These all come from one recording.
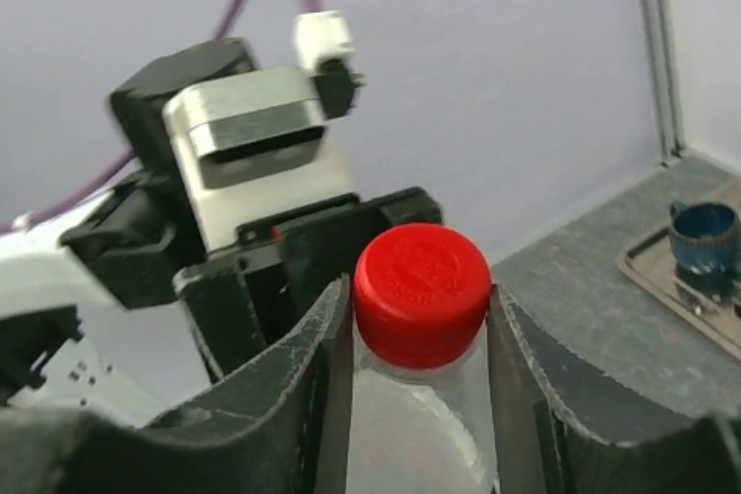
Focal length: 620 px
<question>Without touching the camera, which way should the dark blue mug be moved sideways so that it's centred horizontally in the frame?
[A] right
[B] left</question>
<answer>[B]</answer>
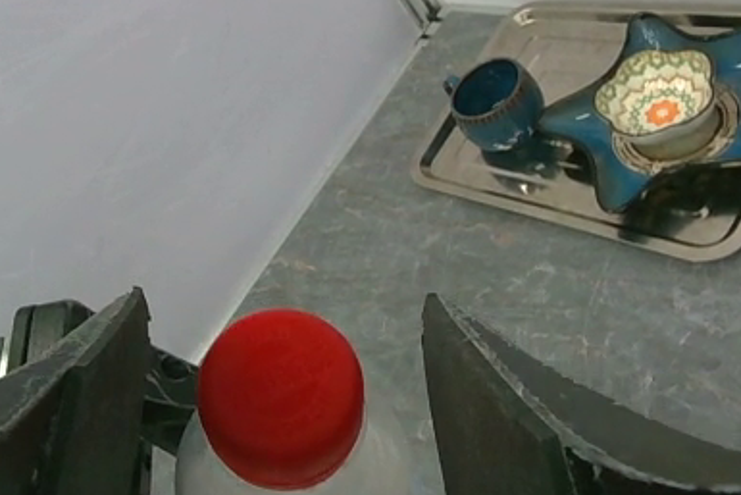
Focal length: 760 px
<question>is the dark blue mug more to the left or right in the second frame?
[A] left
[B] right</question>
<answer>[B]</answer>
